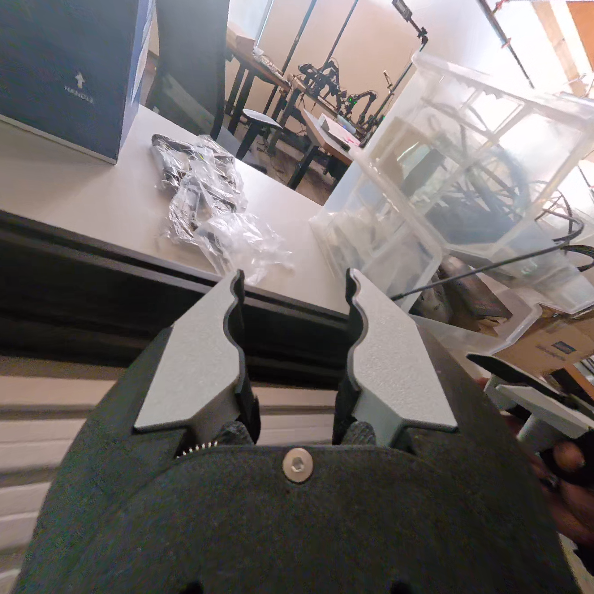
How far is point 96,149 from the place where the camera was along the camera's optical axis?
33.4 centimetres

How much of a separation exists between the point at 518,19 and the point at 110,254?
5.831 m

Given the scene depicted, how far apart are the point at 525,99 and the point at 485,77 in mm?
77

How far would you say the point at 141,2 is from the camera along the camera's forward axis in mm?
262

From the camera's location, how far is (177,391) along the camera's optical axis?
0.226 feet

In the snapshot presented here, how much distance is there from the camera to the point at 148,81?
2.478 meters

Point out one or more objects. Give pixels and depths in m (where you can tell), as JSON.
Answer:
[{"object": "black cable", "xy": [512, 261]}, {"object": "light table", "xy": [80, 180], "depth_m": 0.302}]

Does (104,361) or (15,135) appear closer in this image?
(104,361)

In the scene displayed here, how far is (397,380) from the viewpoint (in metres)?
0.072

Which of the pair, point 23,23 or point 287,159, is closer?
point 23,23

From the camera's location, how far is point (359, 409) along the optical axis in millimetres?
74

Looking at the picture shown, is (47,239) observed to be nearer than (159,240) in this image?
Yes

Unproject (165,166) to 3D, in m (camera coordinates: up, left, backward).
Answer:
(0.205, 0.206, -0.391)

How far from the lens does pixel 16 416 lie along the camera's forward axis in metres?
0.135

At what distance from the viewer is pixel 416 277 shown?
352mm

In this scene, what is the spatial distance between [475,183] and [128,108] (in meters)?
0.472

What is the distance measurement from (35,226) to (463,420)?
26.2 cm

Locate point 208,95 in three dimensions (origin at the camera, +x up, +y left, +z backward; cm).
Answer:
(84.6, 36.9, -104.4)
